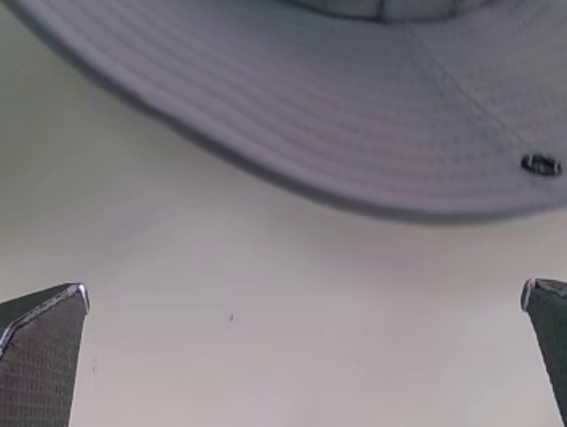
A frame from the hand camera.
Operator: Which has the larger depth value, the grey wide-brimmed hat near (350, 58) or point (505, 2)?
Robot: point (505, 2)
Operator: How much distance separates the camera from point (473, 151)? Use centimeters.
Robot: about 17.3 centimeters
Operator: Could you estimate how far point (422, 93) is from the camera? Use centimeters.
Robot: about 18.4 centimeters
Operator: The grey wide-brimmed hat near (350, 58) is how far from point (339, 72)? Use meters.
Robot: about 0.009 meters
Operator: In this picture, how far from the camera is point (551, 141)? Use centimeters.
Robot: about 18.0 centimeters
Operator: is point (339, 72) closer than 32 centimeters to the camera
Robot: yep
